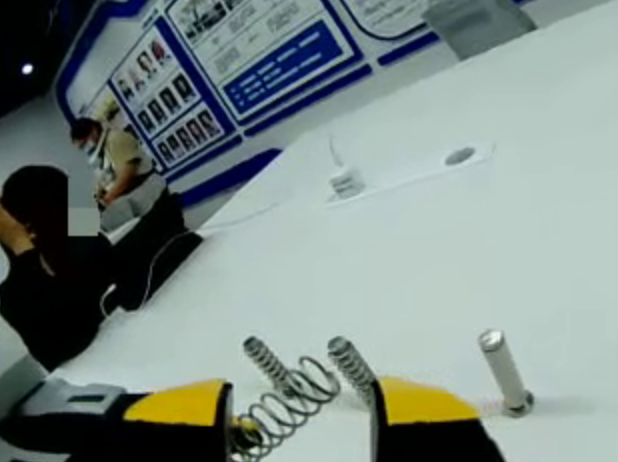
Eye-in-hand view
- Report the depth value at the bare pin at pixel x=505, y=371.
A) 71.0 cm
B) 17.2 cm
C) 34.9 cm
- B)
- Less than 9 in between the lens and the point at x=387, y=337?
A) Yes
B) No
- B)
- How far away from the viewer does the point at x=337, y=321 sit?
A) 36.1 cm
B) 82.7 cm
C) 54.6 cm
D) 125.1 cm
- A)
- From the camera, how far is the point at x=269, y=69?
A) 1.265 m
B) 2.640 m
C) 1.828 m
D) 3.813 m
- B)
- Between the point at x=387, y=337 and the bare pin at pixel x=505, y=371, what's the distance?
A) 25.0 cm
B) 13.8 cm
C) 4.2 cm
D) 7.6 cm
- B)
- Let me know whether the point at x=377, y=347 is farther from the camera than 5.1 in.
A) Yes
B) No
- A)
